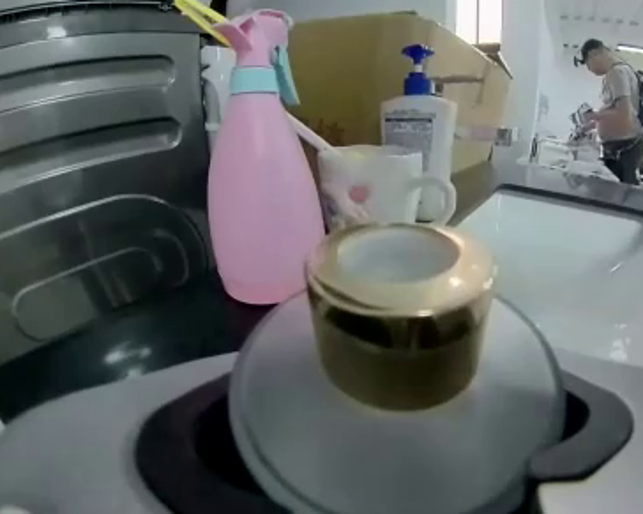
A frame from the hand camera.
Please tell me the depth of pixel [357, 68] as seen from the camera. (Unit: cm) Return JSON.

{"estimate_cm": 37.3}

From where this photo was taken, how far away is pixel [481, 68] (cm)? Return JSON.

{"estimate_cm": 40.0}

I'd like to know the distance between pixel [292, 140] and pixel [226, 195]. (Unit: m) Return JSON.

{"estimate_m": 0.057}

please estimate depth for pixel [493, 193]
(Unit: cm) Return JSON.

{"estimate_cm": 42.1}

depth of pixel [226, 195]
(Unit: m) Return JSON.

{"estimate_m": 0.168}

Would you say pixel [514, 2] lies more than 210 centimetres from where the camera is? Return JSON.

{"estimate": false}

